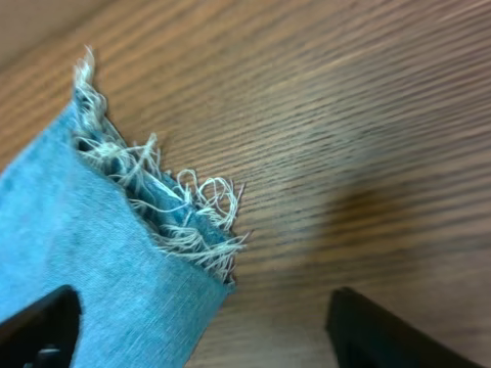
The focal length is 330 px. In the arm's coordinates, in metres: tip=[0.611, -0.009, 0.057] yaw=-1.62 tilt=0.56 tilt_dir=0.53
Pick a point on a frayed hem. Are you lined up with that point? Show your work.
Frayed hem: pixel (177, 219)
Spot straight below the gripper: (249, 261)
Offset right in the image ≈ -0.036 m
Offset up in the image ≈ 0.019 m
Image right, in the arm's axes = (cos(yaw), sin(yaw)) = (cos(-1.62), sin(-1.62)) = (-0.049, -0.999)
Image up, in the arm's axes = (-sin(yaw), cos(yaw)) = (0.999, -0.049)
Move = offset right × image right + offset up × image up = -0.036 × (-0.049, -0.999) + 0.019 × (0.999, -0.049) = (0.021, 0.035) m
Target = tip + move = (0.611, -0.009) + (0.021, 0.035) = (0.632, 0.026) m
Length of the move = √(0.021² + 0.035²) = 0.041 m
Lined up (within 0.02 m)? 0.041 ≥ 0.02, so no
